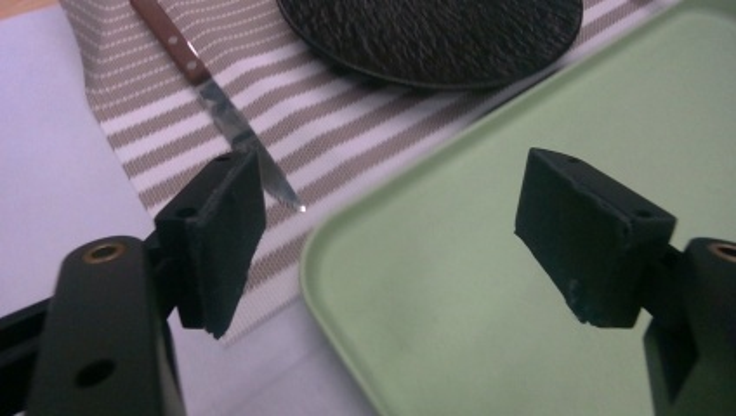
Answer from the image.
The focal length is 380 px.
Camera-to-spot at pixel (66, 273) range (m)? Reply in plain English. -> In this image, the depth of the spot at pixel (66, 273) is roughly 0.065 metres.
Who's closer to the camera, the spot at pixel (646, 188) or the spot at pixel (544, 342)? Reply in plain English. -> The nearer to the camera, of the spot at pixel (646, 188) and the spot at pixel (544, 342), is the spot at pixel (544, 342).
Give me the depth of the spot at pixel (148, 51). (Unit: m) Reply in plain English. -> The spot at pixel (148, 51) appears at a camera distance of 0.244 metres.
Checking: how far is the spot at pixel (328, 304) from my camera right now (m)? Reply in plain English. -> The picture puts the spot at pixel (328, 304) at a depth of 0.168 metres.
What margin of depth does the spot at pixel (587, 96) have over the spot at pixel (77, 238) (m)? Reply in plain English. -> The depth of the spot at pixel (587, 96) minus the depth of the spot at pixel (77, 238) comes out to 0.050 metres.
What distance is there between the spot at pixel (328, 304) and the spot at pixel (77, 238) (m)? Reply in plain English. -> The segment joining the spot at pixel (328, 304) and the spot at pixel (77, 238) has a length of 0.128 metres.
